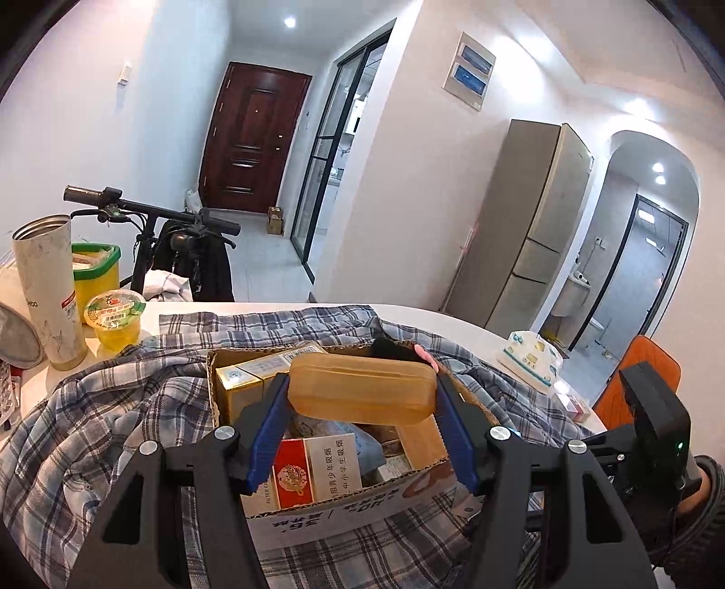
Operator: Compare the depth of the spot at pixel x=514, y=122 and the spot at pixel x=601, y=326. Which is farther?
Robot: the spot at pixel x=601, y=326
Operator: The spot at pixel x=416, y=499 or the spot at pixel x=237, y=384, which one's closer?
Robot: the spot at pixel x=237, y=384
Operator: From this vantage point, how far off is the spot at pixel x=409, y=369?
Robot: 0.4 feet
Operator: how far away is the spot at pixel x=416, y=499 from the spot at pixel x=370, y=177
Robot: 4.8 feet
